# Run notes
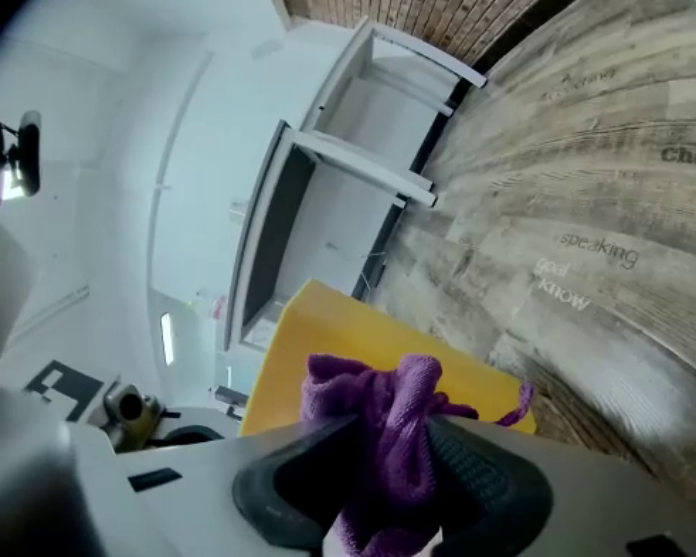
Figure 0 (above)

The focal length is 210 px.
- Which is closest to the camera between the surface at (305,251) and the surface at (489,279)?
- the surface at (489,279)
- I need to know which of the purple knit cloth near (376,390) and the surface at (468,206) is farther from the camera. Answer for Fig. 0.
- the surface at (468,206)
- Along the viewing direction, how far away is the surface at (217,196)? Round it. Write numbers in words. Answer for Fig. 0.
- one hundred sixty-six centimetres
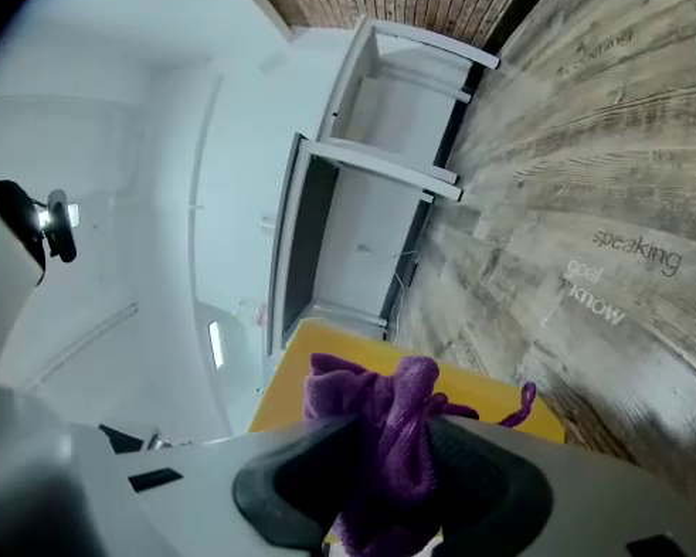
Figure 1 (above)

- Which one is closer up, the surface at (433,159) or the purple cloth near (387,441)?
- the purple cloth near (387,441)
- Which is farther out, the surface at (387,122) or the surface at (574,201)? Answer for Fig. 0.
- the surface at (387,122)
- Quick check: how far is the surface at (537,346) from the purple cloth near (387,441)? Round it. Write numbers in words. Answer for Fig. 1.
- twenty-seven centimetres
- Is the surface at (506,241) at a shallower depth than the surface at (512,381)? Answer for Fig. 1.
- no
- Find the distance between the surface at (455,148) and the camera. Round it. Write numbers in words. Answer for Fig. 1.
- one hundred twenty-five centimetres
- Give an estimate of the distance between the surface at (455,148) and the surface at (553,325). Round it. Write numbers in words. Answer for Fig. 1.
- one hundred fifty centimetres
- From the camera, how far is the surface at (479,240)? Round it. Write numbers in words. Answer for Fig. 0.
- forty-four centimetres
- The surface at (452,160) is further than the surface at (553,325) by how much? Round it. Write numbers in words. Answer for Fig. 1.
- one hundred one centimetres
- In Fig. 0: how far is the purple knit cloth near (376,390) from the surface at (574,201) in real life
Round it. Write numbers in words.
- thirty-eight centimetres
